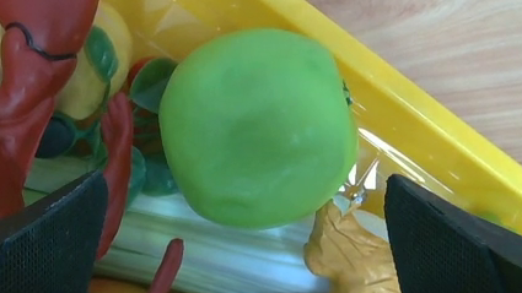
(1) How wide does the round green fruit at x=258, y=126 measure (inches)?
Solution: Close to 2.7 in.
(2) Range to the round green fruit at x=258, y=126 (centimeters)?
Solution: Looks like 16.2 cm.
